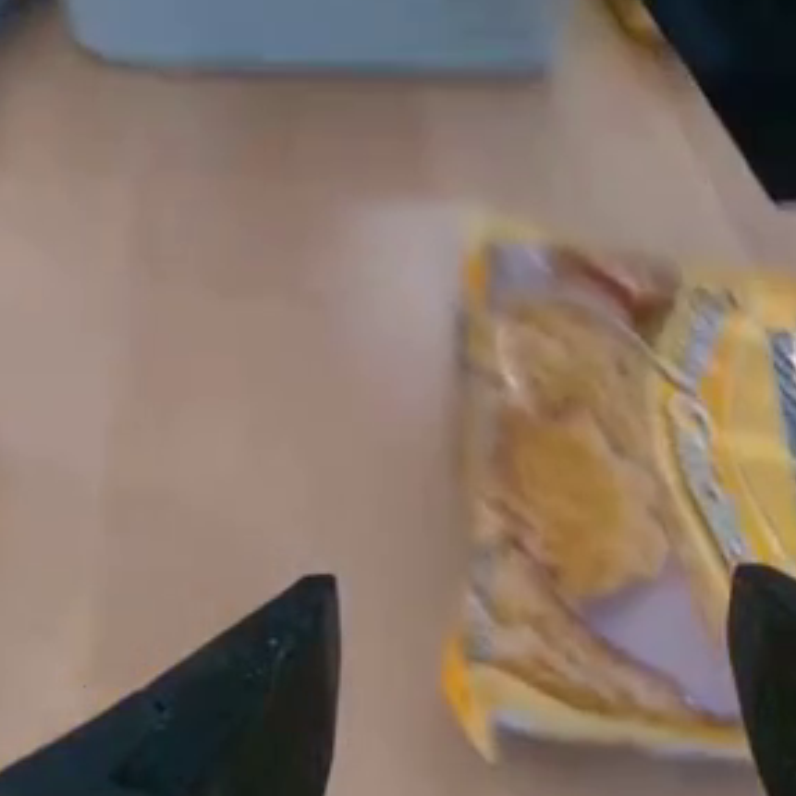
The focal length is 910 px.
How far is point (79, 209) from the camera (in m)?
0.27
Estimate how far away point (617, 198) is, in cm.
29.8
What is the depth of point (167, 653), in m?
0.19
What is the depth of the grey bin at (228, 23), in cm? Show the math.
True span ≈ 16.9 cm
Edge pixels: (73, 26), (558, 26)
Span in pixels = 558 - 73 = 485 px
Depth = focal length · true span / span in pixels = 910 · 16.9 / 485 = 31.7 cm
